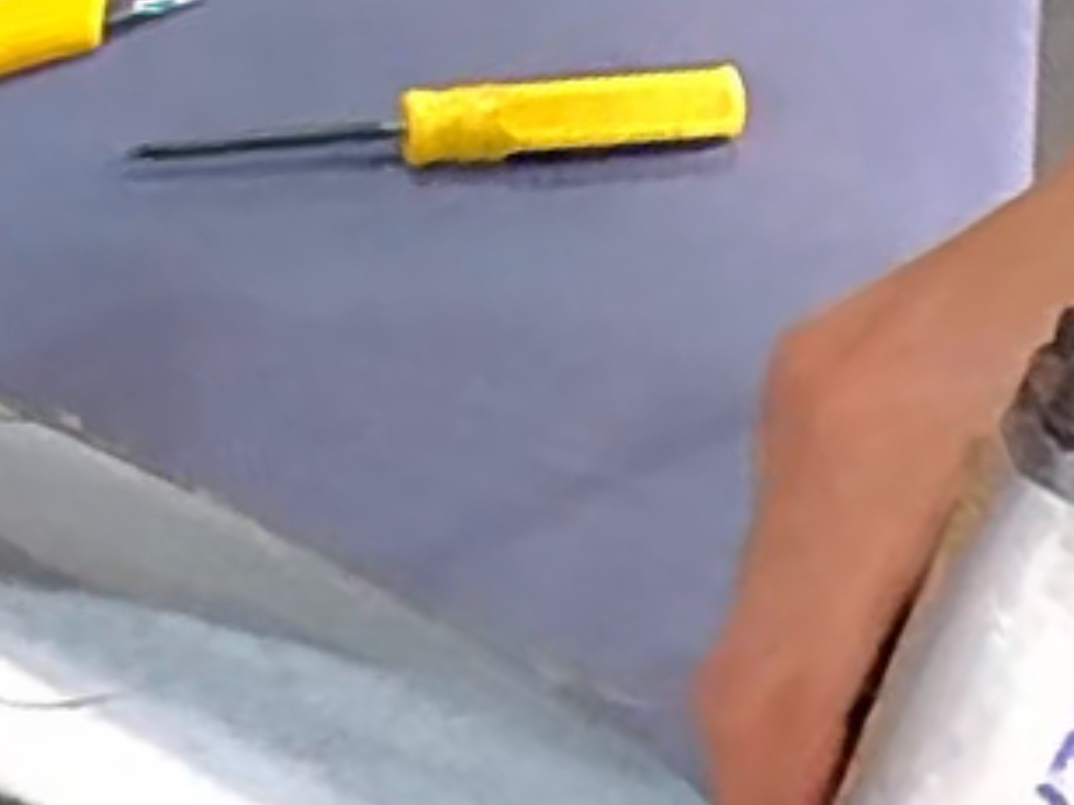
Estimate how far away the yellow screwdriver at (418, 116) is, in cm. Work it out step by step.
Edges: (132, 159), (747, 101)
Physical span across the line of sight ≈ 20.0 cm
Span in the image = √((747 - 132)² + (159 - 101)²) = 618 px
Focal length ≈ 1970 px
Distance = focal length · physical span / span in the image = 1970 · 20.0 / 618 = 63.8 cm
